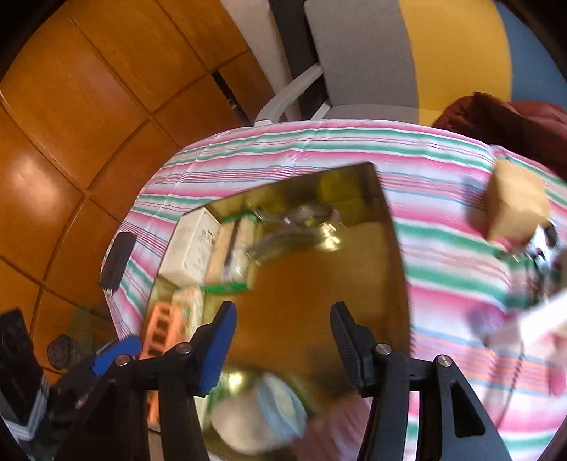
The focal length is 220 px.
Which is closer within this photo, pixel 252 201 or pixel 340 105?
pixel 252 201

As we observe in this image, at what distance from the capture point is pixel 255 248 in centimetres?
24.6

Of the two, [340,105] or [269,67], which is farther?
[269,67]

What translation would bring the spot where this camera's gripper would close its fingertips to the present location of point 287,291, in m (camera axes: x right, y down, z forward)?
(0.005, 0.007, 0.092)

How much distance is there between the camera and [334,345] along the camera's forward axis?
0.18 m

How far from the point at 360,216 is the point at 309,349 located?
14.8 cm

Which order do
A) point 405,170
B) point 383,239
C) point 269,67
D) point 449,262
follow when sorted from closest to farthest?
point 449,262, point 383,239, point 405,170, point 269,67

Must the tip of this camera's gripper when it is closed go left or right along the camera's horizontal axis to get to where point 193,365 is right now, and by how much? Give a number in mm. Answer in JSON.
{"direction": "left", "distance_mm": 35}

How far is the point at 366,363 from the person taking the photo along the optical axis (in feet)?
0.23

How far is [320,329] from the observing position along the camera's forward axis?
0.617 ft

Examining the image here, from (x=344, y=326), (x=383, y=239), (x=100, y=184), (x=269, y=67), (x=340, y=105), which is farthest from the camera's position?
(x=269, y=67)

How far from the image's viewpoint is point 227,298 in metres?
0.25

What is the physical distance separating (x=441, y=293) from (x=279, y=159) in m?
0.30

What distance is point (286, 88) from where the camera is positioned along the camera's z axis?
1.950 ft

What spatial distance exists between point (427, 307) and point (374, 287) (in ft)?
0.18

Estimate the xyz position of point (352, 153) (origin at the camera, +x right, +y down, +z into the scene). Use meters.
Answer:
(0.103, -0.138, 0.285)

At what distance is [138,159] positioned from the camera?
2.128 feet

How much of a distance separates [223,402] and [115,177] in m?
0.81

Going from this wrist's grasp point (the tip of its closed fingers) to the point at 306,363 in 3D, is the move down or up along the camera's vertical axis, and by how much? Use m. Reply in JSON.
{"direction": "down", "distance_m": 0.067}

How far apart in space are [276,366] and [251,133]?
465mm

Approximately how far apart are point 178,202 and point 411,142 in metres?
0.46

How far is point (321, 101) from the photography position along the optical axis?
82.3 centimetres

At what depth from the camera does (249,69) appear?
0.91 m

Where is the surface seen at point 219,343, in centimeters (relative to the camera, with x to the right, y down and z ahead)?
(-2.8, 4.2, 8.9)

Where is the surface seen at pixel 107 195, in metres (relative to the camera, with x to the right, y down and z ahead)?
(-0.626, -0.190, 0.581)

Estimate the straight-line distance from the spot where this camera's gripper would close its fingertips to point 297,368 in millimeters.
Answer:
88

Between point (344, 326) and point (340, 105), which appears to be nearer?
point (344, 326)
